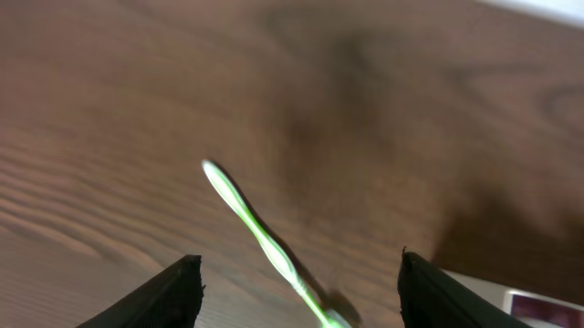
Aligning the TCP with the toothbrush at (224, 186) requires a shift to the left.
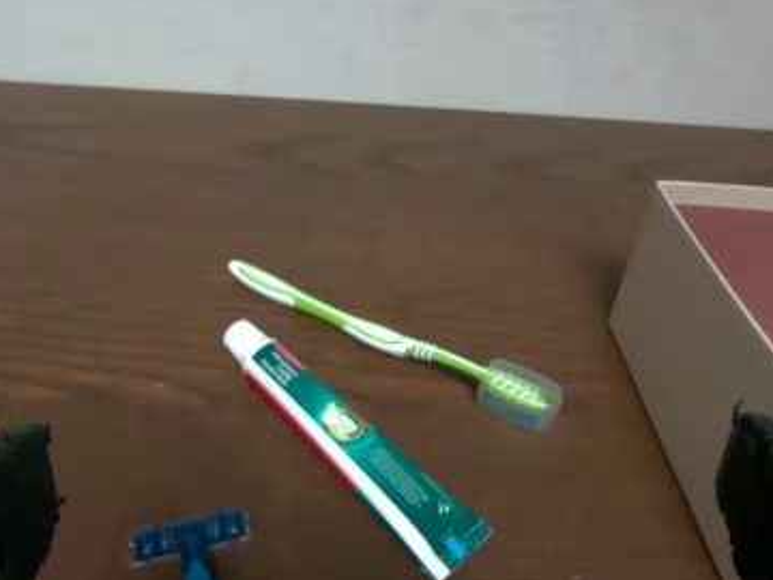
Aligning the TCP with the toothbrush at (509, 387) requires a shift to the right.
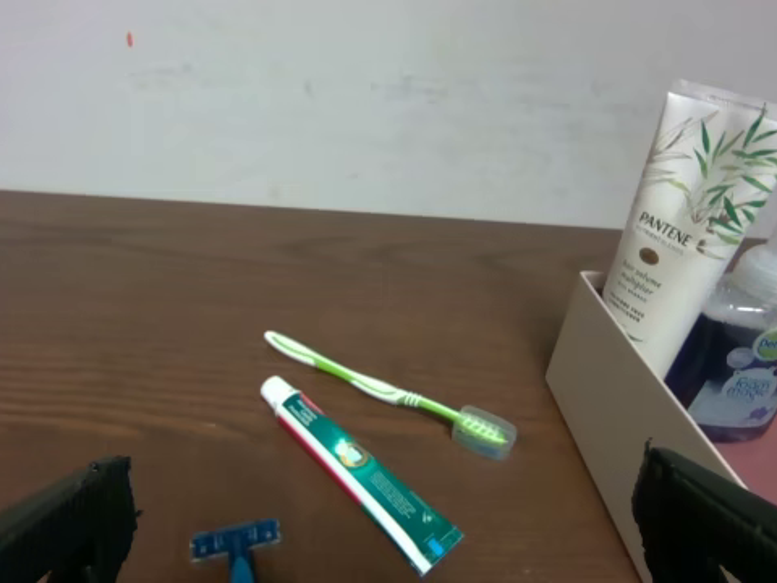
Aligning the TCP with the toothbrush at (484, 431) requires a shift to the right.
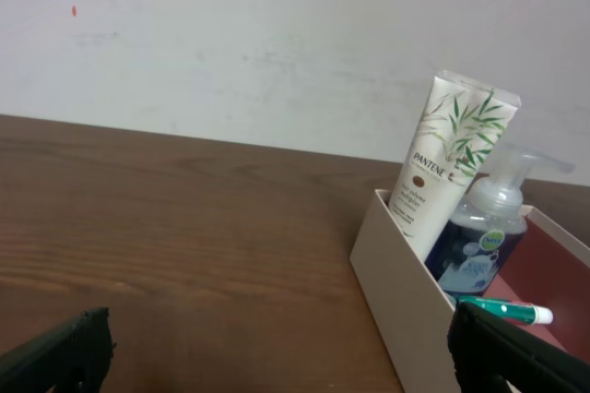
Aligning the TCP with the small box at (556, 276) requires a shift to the right.
